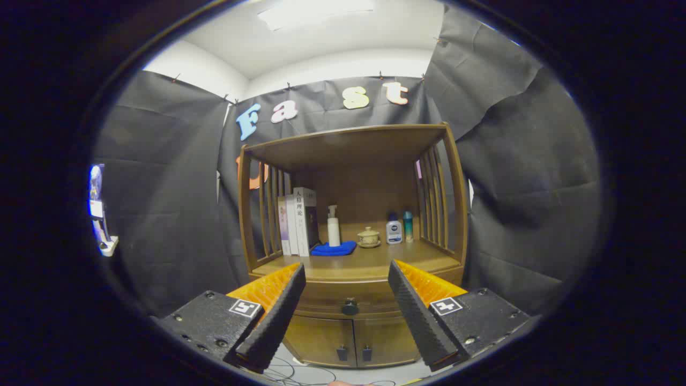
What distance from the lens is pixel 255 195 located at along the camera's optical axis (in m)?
0.97

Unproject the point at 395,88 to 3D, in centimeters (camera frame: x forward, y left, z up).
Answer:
(107.6, -37.8, 98.7)

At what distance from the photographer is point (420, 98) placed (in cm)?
102.3

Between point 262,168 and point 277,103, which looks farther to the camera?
point 277,103

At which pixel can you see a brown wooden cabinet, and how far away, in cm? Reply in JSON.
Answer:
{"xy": [353, 225], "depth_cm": 69.8}

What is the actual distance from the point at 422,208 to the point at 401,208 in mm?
86

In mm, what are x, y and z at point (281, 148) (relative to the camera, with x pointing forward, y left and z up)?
(452, 191, 155)

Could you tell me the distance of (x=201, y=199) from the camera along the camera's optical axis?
33.93 inches

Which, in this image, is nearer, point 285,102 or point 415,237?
point 415,237

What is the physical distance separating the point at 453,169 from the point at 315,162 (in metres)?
0.46

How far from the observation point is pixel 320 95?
3.730 ft

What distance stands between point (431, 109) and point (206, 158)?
172.6cm

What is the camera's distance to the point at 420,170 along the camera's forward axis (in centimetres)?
58.9

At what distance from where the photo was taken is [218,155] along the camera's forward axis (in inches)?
41.64

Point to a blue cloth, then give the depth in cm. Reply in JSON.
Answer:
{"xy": [329, 251], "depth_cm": 56.0}

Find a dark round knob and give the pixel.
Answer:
(350, 307)

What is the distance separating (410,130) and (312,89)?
1.21 metres

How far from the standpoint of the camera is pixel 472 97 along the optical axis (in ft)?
2.08

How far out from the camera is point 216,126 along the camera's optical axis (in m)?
1.02

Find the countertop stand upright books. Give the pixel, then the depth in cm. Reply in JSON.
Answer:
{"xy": [298, 221], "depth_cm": 56.3}

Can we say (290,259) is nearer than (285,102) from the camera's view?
Yes
